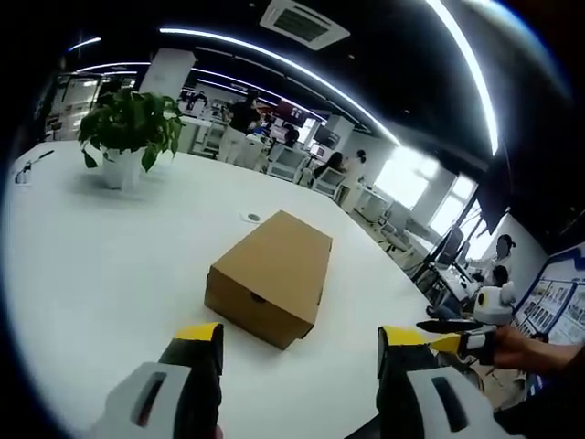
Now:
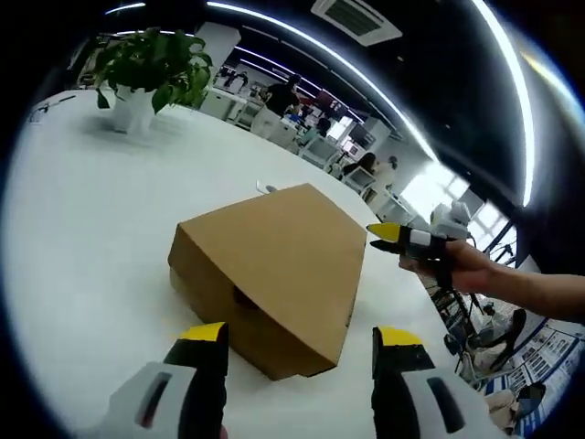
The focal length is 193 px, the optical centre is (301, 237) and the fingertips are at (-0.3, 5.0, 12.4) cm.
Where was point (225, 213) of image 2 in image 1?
[238, 251]
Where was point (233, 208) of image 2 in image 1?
[241, 245]
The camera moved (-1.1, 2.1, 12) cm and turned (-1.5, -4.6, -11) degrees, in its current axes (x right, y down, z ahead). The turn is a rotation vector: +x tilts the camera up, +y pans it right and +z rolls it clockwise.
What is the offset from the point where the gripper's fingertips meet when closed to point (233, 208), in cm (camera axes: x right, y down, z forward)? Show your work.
Same point in image 1: (241, 245)
Lens distortion: too large to triangulate
Depth ≈ 17.5 cm
Right of the camera ≈ -6.5 cm
Down from the camera ≈ -2.8 cm
From the fingertips = (right, down, depth) - fingertips = (-6.5, -2.8, 17.5) - (-0.3, 5.0, 12.4) = (-6.2, -7.8, 5.1) cm
Would closing now pinch that exact spot? no
